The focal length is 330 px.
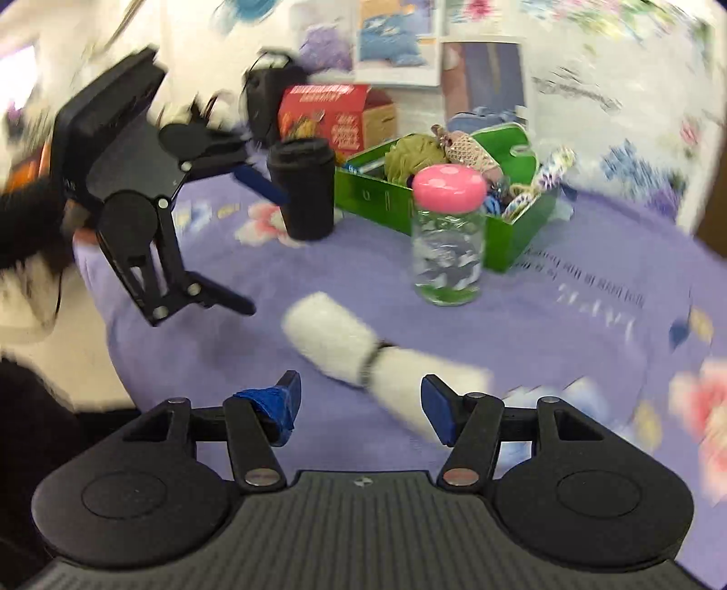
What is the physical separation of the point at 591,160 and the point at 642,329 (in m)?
0.319

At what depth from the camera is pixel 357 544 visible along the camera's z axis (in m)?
0.038

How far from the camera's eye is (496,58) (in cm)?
42.1

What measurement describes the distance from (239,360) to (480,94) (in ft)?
1.841

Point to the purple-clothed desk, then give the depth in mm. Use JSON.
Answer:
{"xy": [568, 326], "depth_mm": 285}

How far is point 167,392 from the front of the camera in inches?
10.02

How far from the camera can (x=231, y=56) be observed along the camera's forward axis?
79.7cm

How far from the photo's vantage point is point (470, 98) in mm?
516

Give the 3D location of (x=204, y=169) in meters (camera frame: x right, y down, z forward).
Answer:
(-0.118, -0.093, 0.219)

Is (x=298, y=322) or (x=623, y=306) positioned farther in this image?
(x=623, y=306)

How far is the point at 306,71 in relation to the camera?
0.698 metres

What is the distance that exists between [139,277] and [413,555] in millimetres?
206

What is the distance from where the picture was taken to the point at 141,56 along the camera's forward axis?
0.448 ft

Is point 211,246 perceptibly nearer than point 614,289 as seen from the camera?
No

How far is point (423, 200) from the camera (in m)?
0.268

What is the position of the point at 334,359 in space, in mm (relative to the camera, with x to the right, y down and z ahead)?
(-22, 46, 243)

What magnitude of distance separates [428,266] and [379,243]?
128 millimetres
